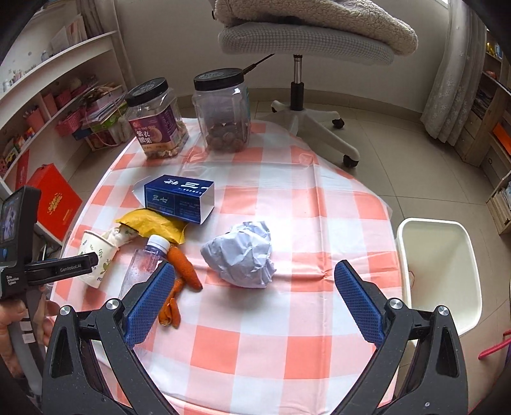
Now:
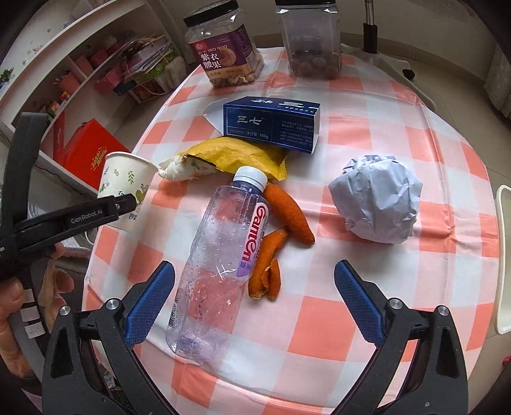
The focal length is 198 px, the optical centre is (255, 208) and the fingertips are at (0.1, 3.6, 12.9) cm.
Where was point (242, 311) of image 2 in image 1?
[158, 335]
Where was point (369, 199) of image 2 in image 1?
[222, 259]
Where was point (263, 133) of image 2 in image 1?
[169, 209]
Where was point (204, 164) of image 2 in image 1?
[132, 230]
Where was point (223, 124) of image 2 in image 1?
[144, 200]
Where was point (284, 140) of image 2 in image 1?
[182, 214]
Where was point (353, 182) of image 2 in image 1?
[211, 248]
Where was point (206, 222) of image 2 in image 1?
[131, 273]
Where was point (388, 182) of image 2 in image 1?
[235, 247]
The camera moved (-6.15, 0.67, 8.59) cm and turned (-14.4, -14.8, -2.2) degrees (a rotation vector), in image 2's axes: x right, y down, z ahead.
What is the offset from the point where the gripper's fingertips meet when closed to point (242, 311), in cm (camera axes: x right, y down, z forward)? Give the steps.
In image 1: (158, 335)
Lens distortion: too large to triangulate
Depth ≈ 16.9 cm
Right of the camera ≈ -1.2 cm
Down from the camera ≈ 9.8 cm
From the fingertips = (right, down, depth) − fingertips = (-1.2, 9.8, 16.9) − (0.1, 3.6, 12.9) = (-1.3, 6.2, 4.0) cm
Would the fingertips close on that exact spot? no
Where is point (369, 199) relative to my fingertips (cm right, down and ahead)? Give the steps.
In image 1: (222, 259)
Lens distortion: too large to triangulate
Depth ≈ 12.0 cm
Right of the camera ≈ 7.8 cm
Down from the camera ≈ -0.6 cm
From the fingertips = (right, down, depth) − fingertips = (7.8, -0.6, 12.0) − (0.1, 3.6, 12.9) = (7.7, -4.2, -0.9) cm
Would the fingertips close on that exact spot? no
